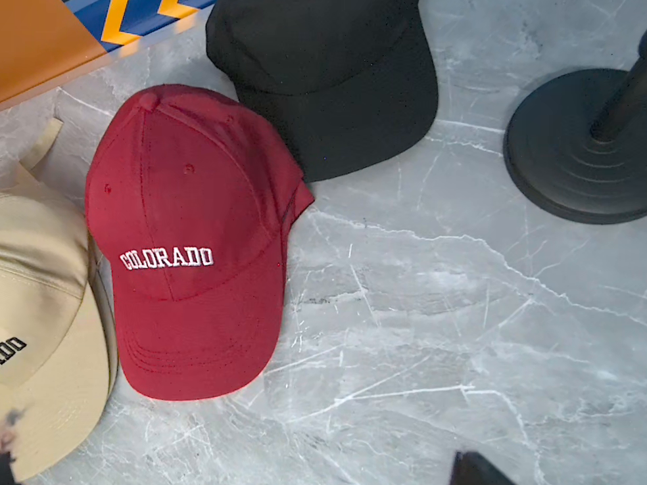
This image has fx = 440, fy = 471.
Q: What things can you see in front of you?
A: I can see three caps, a round-based stand and part of a colourful flat item on a marbled surface.
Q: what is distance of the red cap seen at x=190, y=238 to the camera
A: 32.3 cm.
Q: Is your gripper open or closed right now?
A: My gripper looks open, with its two tips far apart at the bottom of the view.
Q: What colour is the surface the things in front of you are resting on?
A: Grey with white veins
